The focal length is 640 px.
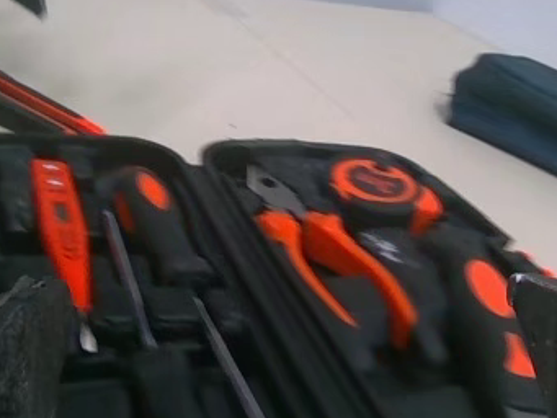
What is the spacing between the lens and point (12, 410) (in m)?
0.071

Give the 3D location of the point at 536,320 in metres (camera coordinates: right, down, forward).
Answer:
(0.038, 0.016, 0.094)

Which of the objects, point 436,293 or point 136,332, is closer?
point 136,332

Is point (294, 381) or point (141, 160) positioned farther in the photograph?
point (141, 160)

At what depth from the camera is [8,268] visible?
0.241 m

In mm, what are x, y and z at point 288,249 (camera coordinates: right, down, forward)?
(4, 18, 287)

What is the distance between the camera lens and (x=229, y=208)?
29.4 cm

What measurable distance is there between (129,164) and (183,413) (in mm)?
164

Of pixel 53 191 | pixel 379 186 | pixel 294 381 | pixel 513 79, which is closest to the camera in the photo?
pixel 294 381

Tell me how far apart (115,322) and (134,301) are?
16 mm

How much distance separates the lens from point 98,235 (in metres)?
0.274

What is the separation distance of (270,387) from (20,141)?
172 millimetres

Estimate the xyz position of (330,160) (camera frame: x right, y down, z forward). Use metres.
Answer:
(0.029, -0.027, 0.371)

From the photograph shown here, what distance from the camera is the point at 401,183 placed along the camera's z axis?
1.188 feet

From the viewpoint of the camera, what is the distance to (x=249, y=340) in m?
0.233

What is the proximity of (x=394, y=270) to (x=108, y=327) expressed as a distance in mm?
133

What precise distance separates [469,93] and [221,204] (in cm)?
35.6

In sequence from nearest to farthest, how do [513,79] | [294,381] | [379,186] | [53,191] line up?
[294,381] < [53,191] < [379,186] < [513,79]

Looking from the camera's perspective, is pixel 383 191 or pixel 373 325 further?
pixel 383 191

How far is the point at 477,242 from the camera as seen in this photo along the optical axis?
32.8 cm

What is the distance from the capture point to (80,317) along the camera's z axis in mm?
225

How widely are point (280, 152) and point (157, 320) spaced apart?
0.163m

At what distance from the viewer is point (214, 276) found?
25.7 centimetres
